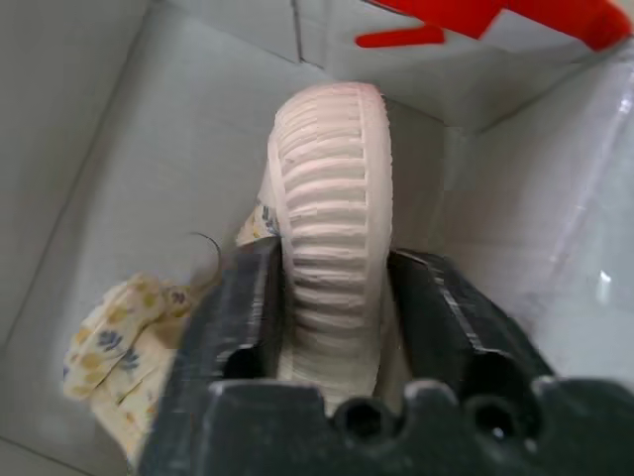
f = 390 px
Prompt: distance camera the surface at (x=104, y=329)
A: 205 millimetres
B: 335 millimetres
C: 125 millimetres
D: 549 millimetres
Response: C

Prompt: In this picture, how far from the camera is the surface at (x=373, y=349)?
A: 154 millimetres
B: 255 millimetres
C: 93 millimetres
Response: C

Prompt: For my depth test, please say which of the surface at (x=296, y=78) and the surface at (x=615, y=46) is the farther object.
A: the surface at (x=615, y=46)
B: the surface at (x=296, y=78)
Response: B

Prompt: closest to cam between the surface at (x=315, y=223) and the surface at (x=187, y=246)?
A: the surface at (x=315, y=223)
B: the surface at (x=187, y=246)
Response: A

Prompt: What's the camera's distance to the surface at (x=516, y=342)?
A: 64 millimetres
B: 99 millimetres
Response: A

